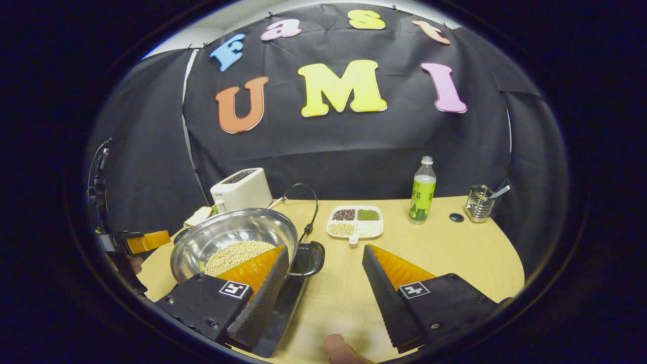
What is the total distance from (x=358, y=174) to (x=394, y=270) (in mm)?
611

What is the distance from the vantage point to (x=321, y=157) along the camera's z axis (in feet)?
2.233

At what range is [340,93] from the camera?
1.914 ft

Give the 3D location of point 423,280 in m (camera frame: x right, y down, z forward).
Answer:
(0.063, 0.069, 0.073)

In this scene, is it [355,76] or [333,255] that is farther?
[355,76]

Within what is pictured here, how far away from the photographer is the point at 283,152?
2.287 feet

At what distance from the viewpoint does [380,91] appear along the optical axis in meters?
0.553

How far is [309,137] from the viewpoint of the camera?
664 millimetres

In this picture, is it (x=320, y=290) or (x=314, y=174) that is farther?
(x=314, y=174)

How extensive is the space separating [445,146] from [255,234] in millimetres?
811

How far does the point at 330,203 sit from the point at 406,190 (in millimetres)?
370

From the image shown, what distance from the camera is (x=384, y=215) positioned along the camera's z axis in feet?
1.584

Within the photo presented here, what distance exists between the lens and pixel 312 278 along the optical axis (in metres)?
0.288

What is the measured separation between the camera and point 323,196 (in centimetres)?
74.7

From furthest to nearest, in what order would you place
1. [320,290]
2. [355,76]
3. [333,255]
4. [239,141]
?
[239,141] → [355,76] → [333,255] → [320,290]

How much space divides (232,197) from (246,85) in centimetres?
63.7

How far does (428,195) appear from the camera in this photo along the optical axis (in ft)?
1.220

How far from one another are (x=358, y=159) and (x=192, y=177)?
92.0 centimetres

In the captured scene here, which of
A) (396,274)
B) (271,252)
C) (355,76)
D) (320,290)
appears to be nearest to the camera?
(396,274)

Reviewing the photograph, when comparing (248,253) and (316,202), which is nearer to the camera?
(248,253)

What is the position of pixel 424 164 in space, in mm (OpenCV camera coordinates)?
(262, -66, 366)

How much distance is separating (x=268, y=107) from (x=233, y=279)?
0.756 meters

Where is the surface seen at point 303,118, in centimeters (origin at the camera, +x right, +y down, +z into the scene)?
(-9.4, -33.2, 63.9)
